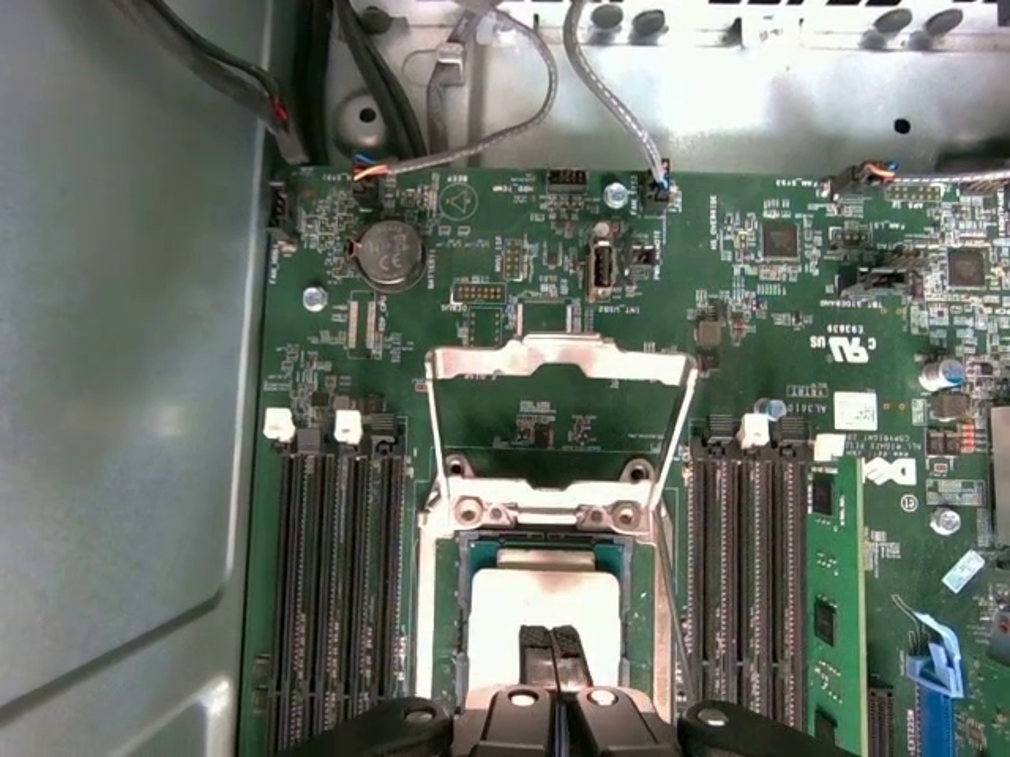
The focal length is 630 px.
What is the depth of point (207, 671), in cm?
17.2
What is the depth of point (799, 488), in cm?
18.3
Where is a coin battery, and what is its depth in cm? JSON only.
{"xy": [390, 249], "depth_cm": 19.2}
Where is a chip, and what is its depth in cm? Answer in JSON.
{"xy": [543, 598], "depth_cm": 17.9}
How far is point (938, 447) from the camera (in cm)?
18.8
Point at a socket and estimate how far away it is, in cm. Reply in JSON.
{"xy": [537, 549], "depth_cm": 18.4}
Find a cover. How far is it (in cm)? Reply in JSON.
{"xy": [475, 363], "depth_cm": 14.0}
